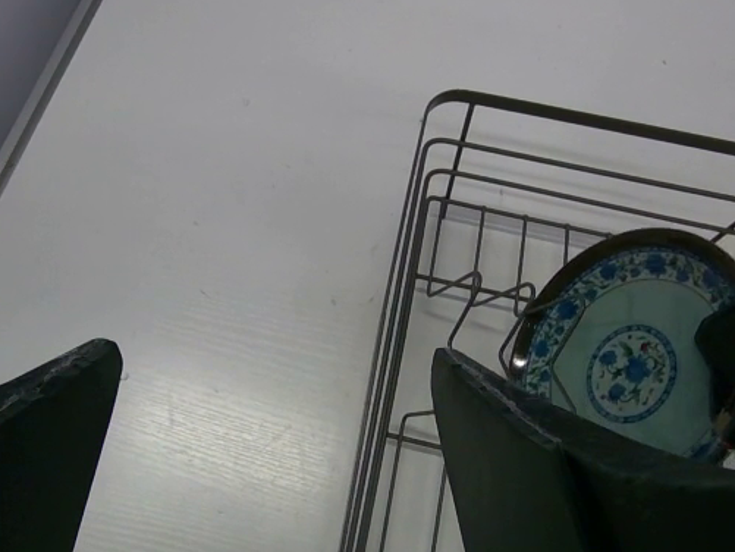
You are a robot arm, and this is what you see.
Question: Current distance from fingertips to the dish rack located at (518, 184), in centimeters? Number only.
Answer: 34.6

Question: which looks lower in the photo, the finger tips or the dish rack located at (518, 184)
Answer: the finger tips

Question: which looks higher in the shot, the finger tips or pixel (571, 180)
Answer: pixel (571, 180)

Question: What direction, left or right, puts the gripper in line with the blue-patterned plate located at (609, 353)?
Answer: right

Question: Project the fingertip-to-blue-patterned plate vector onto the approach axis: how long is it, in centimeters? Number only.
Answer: 8.1

